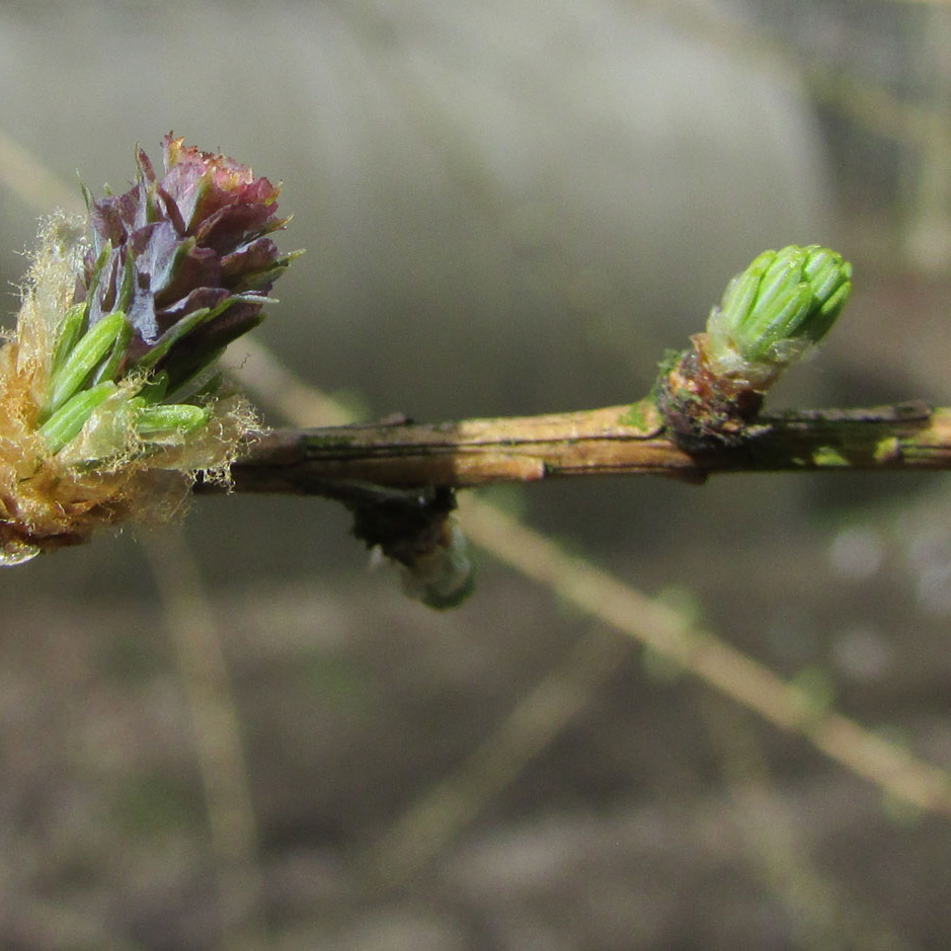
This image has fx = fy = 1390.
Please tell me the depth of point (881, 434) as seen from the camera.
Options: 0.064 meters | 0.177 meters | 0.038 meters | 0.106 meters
0.064 meters
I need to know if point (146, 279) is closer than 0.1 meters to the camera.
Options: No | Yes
Yes
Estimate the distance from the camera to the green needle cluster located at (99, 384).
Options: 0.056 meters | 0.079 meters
0.056 meters
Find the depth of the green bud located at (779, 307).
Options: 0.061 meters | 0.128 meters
0.061 meters
